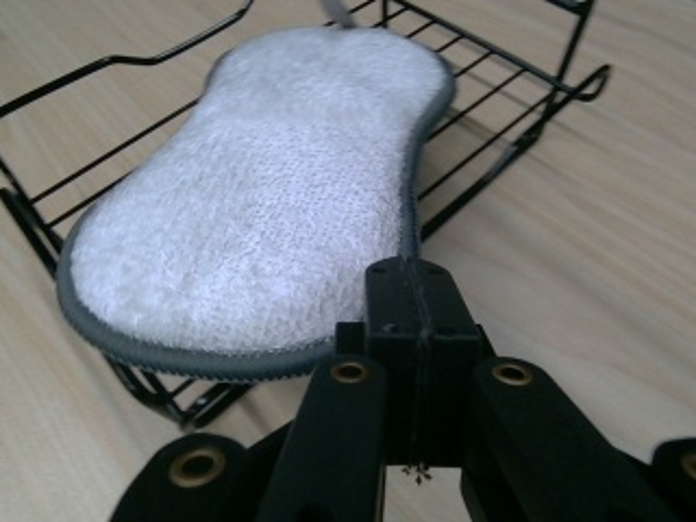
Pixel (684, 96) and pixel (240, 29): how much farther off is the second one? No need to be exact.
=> 59 mm
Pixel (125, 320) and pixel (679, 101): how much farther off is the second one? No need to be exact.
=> 110 mm
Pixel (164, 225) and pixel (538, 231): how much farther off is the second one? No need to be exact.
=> 61 mm
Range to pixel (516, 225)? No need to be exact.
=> 198 mm
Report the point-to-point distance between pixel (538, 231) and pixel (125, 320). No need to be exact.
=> 158 mm
